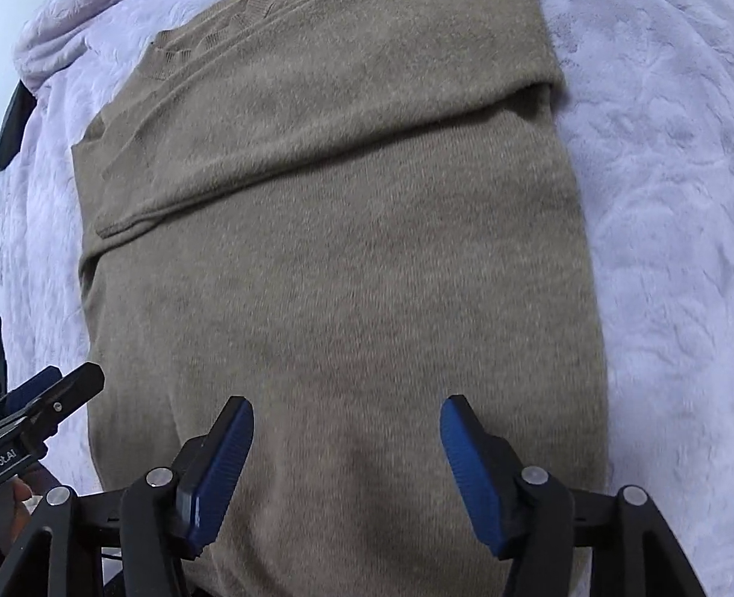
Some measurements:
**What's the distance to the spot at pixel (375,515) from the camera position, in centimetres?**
About 15.7cm.

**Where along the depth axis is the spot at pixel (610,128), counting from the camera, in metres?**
Maybe 0.133m.

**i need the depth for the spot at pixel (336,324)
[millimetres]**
Depth: 175mm.

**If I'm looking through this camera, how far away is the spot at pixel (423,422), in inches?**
Looks like 6.2in.

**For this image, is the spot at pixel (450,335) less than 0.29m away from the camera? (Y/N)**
Y

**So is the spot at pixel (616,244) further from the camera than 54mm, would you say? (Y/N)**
Y

